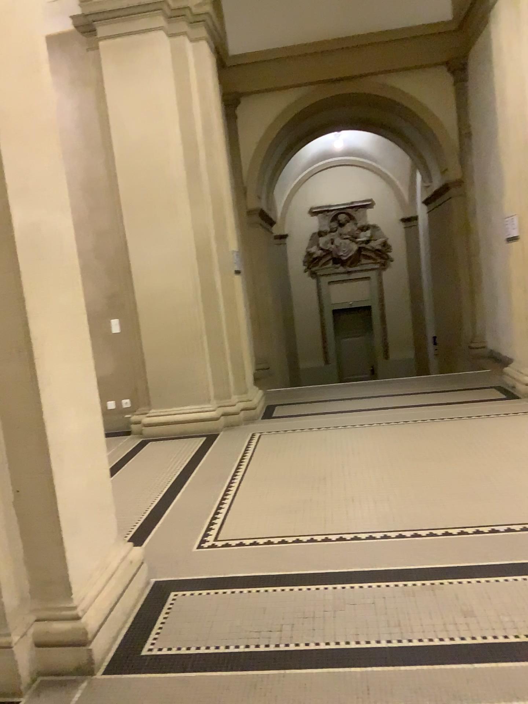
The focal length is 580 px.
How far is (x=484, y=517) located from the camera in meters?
3.24

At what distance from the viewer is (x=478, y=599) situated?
247 centimetres

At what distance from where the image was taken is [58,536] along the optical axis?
232 cm

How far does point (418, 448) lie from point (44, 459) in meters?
3.14

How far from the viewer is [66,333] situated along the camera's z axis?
100 inches

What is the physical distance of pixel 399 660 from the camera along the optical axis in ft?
7.10

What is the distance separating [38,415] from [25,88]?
1.26 meters

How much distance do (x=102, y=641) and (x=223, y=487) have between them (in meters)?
1.94

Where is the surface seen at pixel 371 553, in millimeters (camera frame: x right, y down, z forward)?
(556, 1069, 2996)

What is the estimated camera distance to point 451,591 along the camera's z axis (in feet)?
8.41

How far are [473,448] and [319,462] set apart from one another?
3.83 feet

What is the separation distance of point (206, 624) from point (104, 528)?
63 centimetres

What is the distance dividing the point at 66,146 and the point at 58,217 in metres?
0.41

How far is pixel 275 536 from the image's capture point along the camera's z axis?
10.9ft

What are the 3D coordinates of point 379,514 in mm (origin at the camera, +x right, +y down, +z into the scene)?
(689, 1003, 3449)

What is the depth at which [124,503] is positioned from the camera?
4.09 meters

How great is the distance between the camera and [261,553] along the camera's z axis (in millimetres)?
3141

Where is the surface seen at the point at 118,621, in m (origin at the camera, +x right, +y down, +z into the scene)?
(-0.62, 1.18, 2.49)
